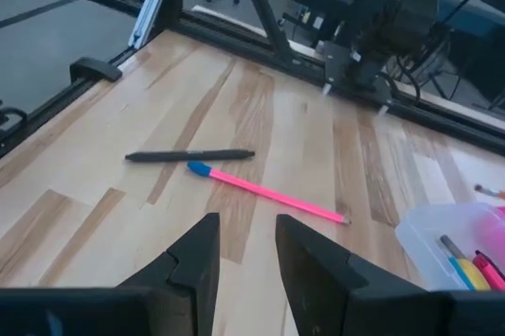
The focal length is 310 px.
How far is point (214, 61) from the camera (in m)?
0.52
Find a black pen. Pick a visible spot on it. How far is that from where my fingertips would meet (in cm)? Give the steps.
Where the fingertips would meet: pixel (249, 225), depth ≈ 10.9 cm
Black pen: pixel (230, 154), depth ≈ 34.8 cm
Forward = object depth − fingertip depth = 34.8 − 10.9 = 23.9 cm
Right of the fingertips ≈ 0.2 cm
Down from the fingertips ≈ -3.9 cm
Total distance = √(forward² + right² + down²) = √(23.9² + 0.2² + (-3.9)²) = 24.2 cm
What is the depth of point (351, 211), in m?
0.34
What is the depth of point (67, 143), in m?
0.30
